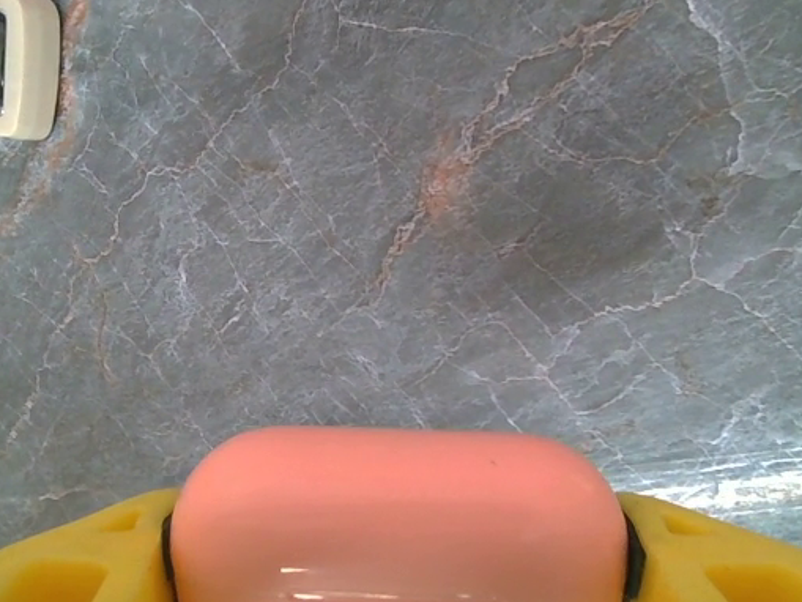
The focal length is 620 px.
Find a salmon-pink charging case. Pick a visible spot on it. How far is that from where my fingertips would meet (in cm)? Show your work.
Where the fingertips would meet: pixel (409, 526), depth ≈ 9.3 cm
Salmon-pink charging case: pixel (342, 552), depth ≈ 6.8 cm
Ahead = object depth - fingertip depth = 6.8 - 9.3 = -2.5 cm
Right of the fingertips ≈ -0.7 cm
Down from the fingertips ≈ -0.6 cm
Total distance = √(ahead² + right² + down²) = √((-2.5)² + (-0.7)² + (-0.6)²) = 2.7 cm
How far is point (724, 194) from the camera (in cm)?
12.7
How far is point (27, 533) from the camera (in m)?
0.225
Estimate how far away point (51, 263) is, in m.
0.189
